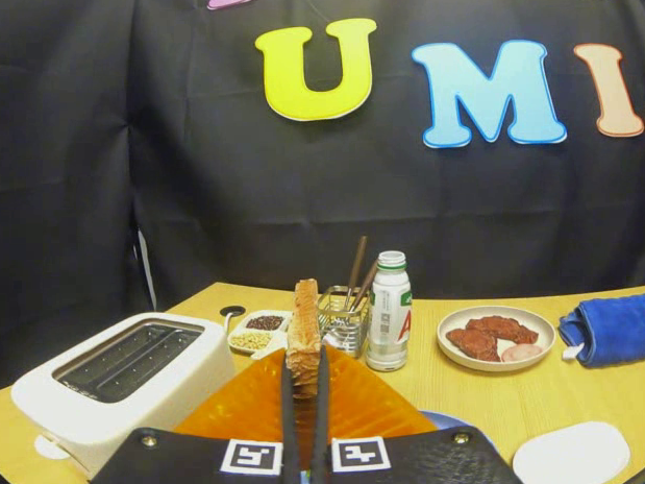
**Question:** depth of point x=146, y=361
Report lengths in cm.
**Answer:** 24.8cm

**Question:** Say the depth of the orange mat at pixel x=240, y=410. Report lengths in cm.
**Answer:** 9.3cm

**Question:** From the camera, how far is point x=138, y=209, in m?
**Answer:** 0.920m

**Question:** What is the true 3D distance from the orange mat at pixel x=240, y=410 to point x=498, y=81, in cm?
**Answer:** 83.9cm

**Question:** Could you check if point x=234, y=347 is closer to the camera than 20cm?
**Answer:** No

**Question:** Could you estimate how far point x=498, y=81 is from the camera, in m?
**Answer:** 0.619m

